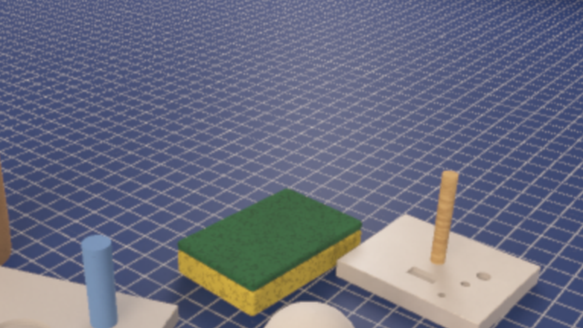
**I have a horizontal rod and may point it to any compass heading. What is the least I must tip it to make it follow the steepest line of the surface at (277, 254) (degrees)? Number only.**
0

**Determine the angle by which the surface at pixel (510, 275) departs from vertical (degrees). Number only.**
90

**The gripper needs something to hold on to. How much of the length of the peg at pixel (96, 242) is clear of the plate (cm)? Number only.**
5

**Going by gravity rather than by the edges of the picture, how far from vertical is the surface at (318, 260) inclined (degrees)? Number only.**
2

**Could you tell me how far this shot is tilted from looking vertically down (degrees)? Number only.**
64

